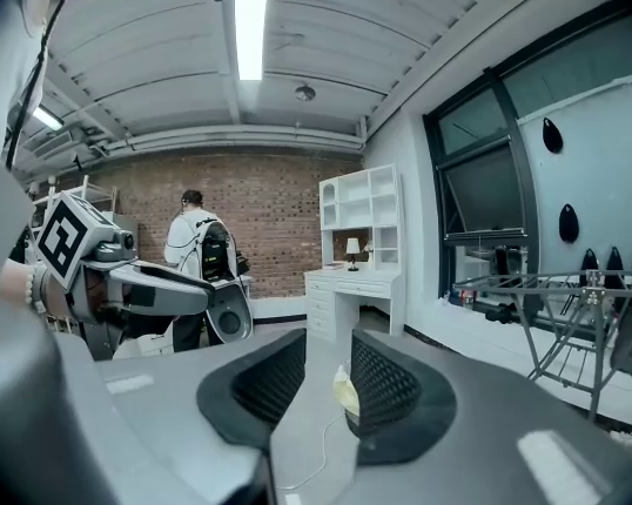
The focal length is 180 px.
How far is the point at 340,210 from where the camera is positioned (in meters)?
2.068

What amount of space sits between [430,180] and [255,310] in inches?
104.64

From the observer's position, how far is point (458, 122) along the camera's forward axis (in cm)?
128.9

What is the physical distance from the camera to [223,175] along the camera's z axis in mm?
2165

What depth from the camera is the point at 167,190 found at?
6.545ft

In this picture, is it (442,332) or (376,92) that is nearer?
(442,332)

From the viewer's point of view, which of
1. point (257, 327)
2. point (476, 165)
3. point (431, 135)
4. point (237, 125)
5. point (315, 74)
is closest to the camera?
point (476, 165)

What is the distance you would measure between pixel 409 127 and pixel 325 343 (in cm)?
252.9

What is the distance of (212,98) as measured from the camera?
60.69 inches

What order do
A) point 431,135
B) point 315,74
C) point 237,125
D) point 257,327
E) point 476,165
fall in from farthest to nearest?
point 257,327 → point 237,125 → point 431,135 → point 315,74 → point 476,165

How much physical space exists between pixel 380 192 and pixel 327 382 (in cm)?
190.1

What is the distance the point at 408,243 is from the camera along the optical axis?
71.01 inches

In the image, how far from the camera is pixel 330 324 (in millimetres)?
1820

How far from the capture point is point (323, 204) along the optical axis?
2.191m

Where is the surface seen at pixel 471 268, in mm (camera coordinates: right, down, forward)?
(1598, 191, 1471)

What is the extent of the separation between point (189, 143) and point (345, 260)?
266.9 cm

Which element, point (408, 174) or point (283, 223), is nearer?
point (408, 174)

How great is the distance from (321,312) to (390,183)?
1625 millimetres

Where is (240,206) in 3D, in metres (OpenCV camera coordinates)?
(-1.013, -0.605, 2.241)

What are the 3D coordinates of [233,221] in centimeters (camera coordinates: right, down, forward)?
(-109.6, -39.9, 223.2)

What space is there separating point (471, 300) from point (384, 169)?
1542 millimetres

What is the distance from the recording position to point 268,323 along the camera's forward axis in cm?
234.2

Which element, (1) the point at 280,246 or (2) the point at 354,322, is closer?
(2) the point at 354,322
